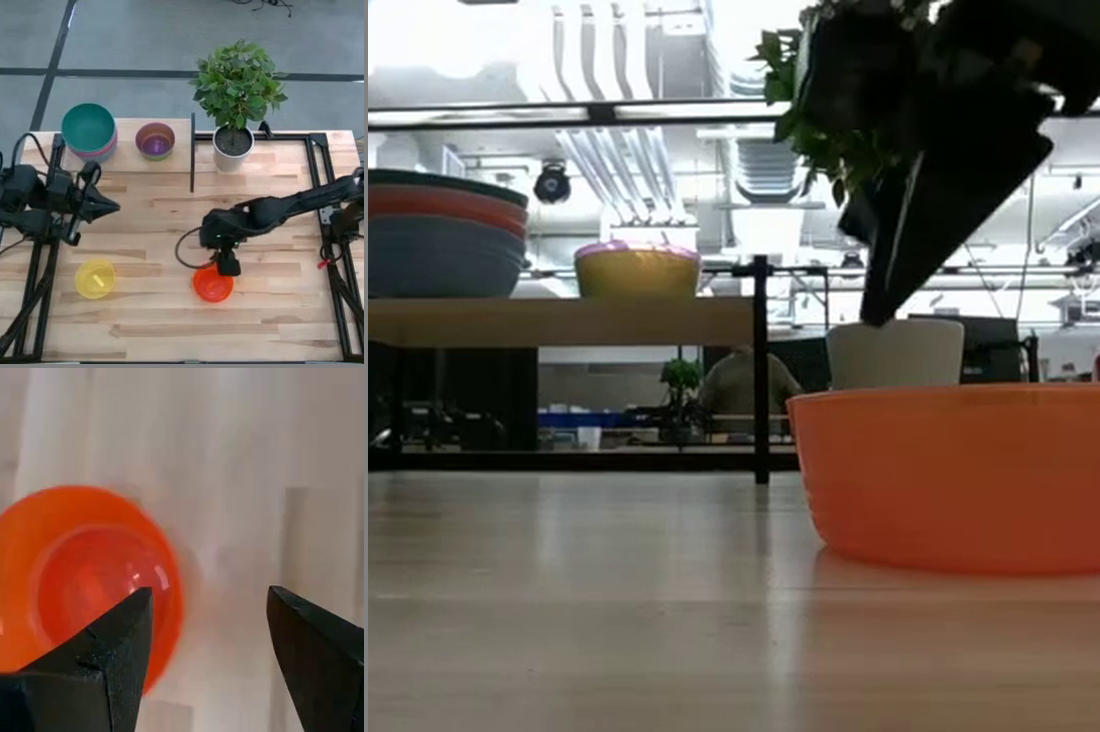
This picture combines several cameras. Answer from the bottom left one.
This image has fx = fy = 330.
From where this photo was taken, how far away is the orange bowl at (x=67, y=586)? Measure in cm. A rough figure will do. Looks like 21 cm.
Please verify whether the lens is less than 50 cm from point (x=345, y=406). yep
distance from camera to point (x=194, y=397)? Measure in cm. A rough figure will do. Estimated at 21 cm.
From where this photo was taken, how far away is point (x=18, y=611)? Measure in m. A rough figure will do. Roughly 0.21 m.
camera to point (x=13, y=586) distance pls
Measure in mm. The camera is 202 mm from point (x=13, y=586).
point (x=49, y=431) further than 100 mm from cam yep
